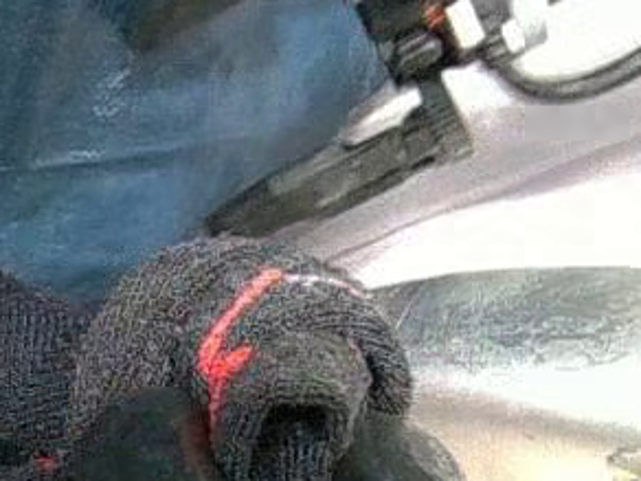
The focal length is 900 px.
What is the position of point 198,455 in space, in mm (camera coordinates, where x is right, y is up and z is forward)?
(-11, -19, 76)

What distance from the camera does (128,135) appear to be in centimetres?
36.6

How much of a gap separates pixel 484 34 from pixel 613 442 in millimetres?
143

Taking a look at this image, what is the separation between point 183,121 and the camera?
0.39 meters

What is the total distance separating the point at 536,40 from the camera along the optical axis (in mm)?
258

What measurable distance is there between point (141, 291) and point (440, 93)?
18.7cm

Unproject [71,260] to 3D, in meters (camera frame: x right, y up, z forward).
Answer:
(-0.121, -0.009, 0.425)

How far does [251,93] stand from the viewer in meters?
0.41

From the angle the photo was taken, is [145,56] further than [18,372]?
Yes

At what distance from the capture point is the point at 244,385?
80mm

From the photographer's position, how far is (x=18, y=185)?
340mm

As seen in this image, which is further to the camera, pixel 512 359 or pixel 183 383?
pixel 512 359

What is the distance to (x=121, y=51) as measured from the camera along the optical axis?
12.19 inches

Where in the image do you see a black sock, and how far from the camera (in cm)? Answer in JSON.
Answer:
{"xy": [240, 374], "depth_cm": 8.3}

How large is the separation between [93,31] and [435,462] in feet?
0.80

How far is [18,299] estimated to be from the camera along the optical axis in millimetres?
121
